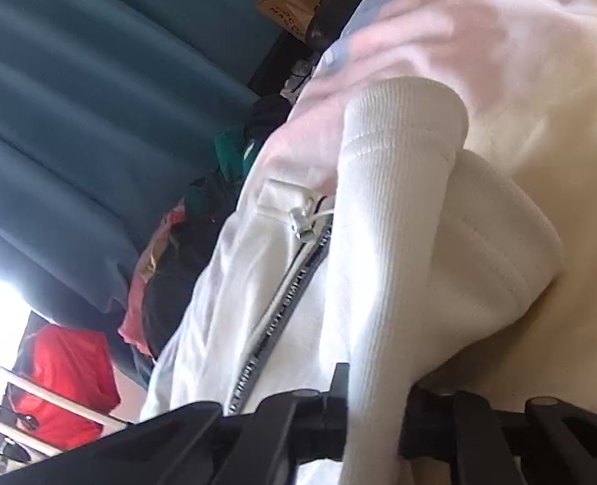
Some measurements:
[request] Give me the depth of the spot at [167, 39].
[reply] 132.6 cm
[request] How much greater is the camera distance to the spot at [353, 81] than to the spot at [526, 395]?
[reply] 23.3 cm
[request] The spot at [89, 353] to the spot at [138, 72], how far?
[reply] 83.6 cm
